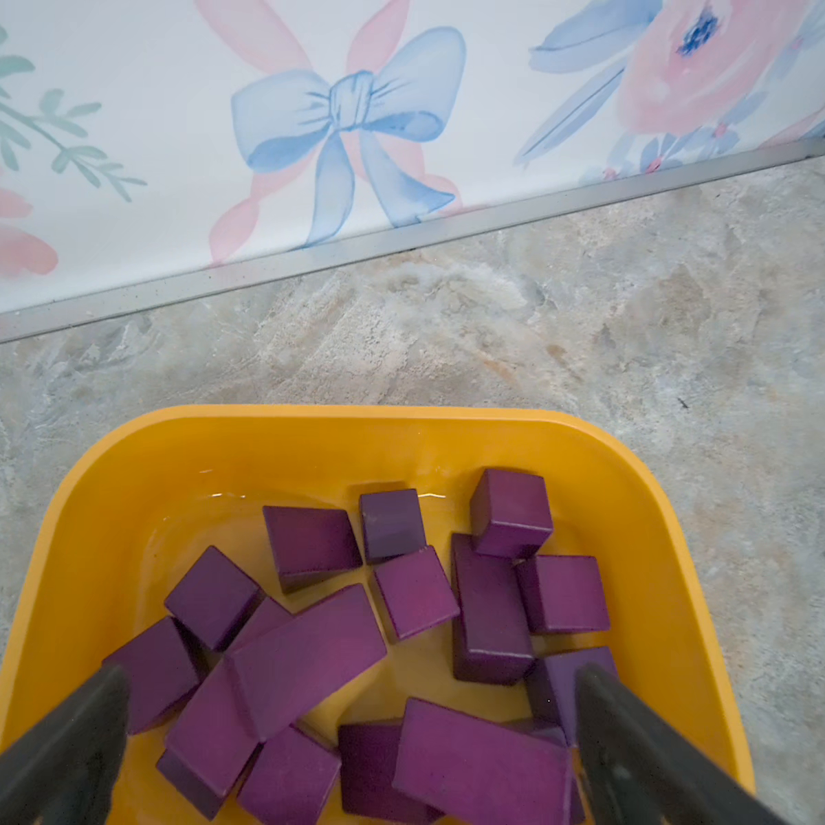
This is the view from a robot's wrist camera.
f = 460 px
Question: Project the fingertip-to-dark purple painted wooden brick at pixel (511, 522) vector onto the approach axis: how long is it? Give it in centimeters.
Answer: 10.5 centimeters

Question: Determine the left-right offset of the dark purple painted wooden brick at pixel (511, 522) from the fingertips. Give it in centimeters.
Answer: Right by 7.2 centimeters

